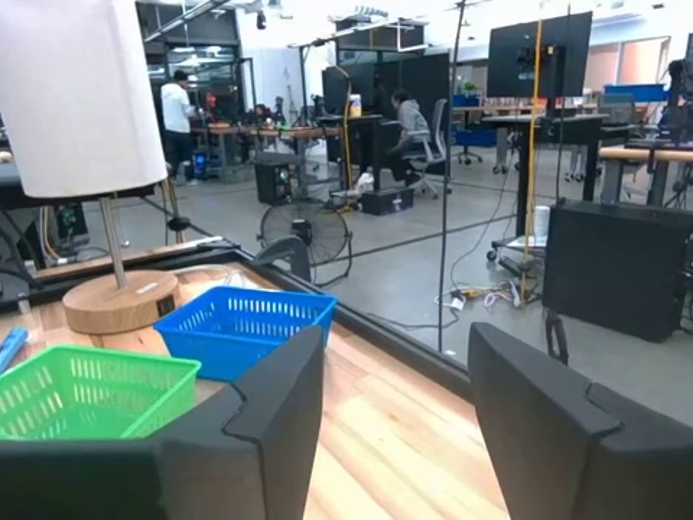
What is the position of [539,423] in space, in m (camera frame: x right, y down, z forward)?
(0.031, 0.026, 0.074)

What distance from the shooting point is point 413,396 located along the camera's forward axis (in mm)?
418

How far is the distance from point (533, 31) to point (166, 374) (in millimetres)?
2876

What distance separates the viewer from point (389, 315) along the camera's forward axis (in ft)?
8.342

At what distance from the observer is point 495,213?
4.481 m

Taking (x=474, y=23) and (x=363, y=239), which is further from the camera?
(x=474, y=23)

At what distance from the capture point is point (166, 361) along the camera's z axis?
1.262ft

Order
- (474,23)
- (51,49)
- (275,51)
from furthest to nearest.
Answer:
(275,51) → (474,23) → (51,49)

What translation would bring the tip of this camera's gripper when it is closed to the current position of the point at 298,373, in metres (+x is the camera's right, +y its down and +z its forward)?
(-0.021, -0.001, -0.033)

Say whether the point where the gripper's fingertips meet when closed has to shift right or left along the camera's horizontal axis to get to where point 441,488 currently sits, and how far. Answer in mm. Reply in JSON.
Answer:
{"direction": "right", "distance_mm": 52}

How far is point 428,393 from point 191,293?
39.0 centimetres

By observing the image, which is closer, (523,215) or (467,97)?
(523,215)

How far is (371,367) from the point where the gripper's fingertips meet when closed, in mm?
368

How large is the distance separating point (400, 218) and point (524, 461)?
454.3 cm

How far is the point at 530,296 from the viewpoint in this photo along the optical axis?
264.9cm

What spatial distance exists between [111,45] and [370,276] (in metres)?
2.679

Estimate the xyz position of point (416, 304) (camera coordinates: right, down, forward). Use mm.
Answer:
(402, 253, 2667)

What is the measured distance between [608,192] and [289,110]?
350.5 cm

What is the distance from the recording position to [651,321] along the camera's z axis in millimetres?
2058

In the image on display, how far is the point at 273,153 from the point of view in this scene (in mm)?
5038

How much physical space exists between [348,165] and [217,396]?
5058 mm

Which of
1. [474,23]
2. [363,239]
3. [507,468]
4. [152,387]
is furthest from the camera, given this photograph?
[474,23]

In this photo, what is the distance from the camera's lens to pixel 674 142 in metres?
2.407

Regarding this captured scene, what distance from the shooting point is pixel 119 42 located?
0.490 metres

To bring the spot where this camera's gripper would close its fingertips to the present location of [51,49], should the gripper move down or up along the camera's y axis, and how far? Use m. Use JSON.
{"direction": "up", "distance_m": 0.225}

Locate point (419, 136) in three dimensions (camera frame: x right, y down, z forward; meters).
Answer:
(0.778, -1.311, 4.955)

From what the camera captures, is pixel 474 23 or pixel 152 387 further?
pixel 474 23
